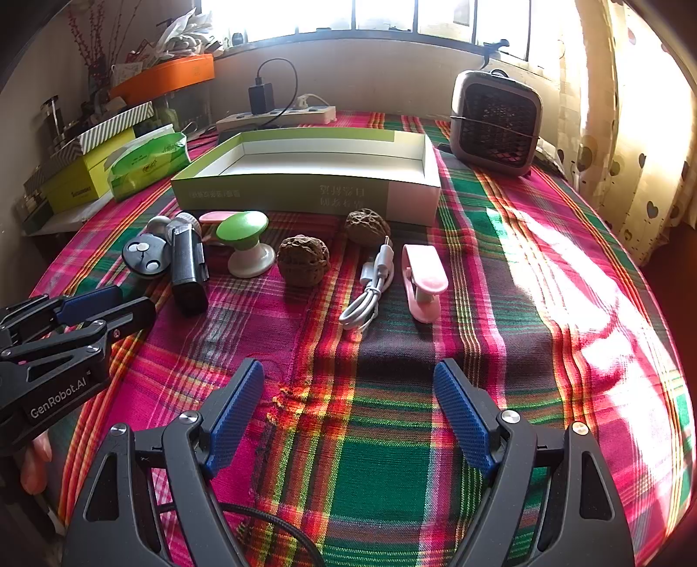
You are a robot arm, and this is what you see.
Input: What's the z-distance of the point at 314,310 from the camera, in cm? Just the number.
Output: 14.6
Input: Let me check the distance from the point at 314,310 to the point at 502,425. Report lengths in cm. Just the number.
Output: 10.9
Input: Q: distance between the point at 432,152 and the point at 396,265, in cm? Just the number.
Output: 13.1
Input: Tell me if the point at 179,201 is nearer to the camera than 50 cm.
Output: yes
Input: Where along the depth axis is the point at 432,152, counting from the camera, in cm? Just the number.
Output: 21.7
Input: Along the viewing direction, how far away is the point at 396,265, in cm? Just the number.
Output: 17.0
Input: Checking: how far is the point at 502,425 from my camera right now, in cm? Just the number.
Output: 6.4
